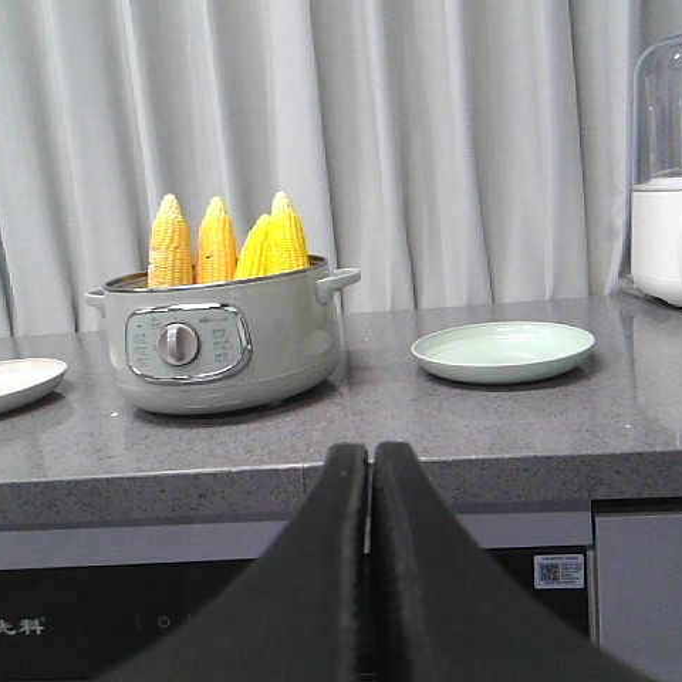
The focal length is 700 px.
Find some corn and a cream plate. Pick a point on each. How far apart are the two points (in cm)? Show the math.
Corn: pixel (216, 266), depth ~ 81.6 cm
Cream plate: pixel (490, 351), depth ~ 82.0 cm
Gap across the image ~ 33.3 cm
Depth gap = 82.0 - 81.6 = 0.4 cm
Distance = sqrt(gap across the image**2 + depth gap**2) = sqrt(33.3**2 + 0.4**2) = 33.3 cm
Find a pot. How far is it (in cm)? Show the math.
Location: (196, 348)
Edges: (110, 349), (338, 327)
Span in pixels = sqrt((338 - 110)**2 + (349 - 327)**2) = 229 px
Actual span ~ 22.9 cm
Distance from the camera = focal length * actual span / span in pixels = 700 * 22.9 / 229 = 70.0 cm
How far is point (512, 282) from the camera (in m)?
1.16
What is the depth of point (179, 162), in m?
1.18
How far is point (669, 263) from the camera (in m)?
0.95
